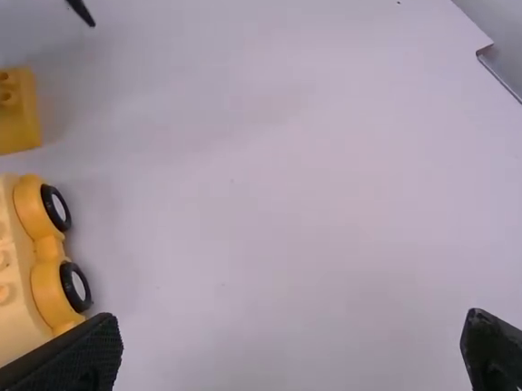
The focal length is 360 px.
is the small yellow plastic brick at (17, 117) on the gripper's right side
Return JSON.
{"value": false}
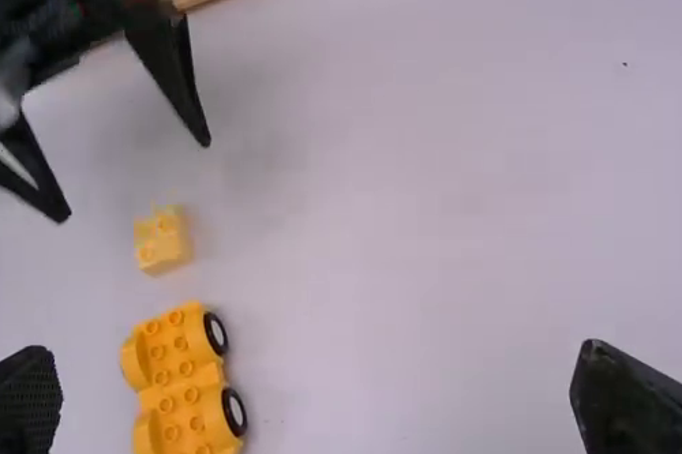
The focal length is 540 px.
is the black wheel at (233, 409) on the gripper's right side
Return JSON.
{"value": false}
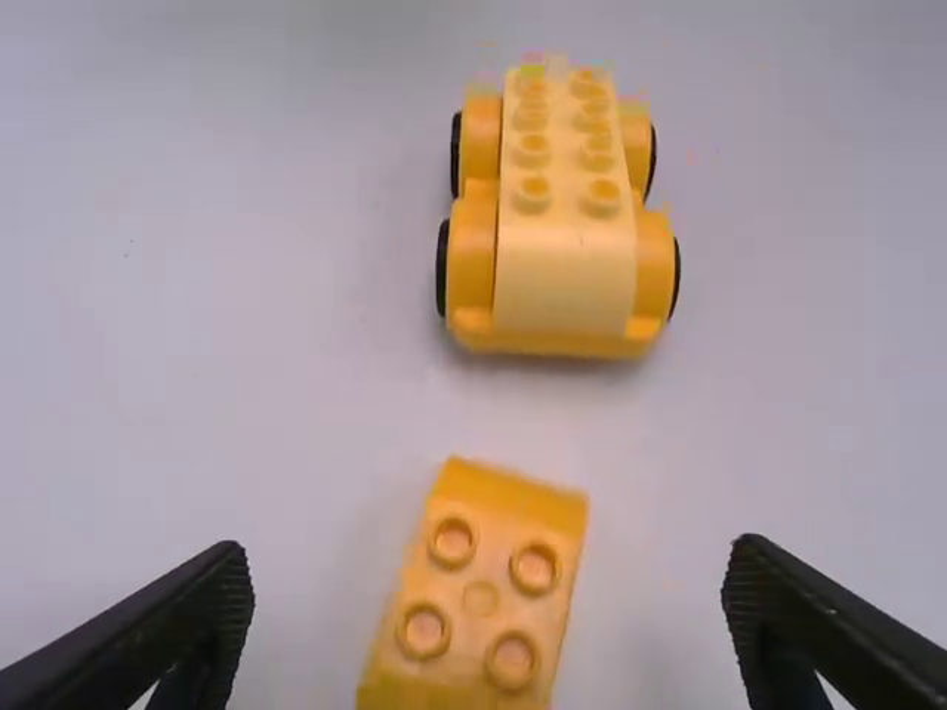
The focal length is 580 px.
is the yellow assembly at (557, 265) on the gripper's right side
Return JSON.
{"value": true}
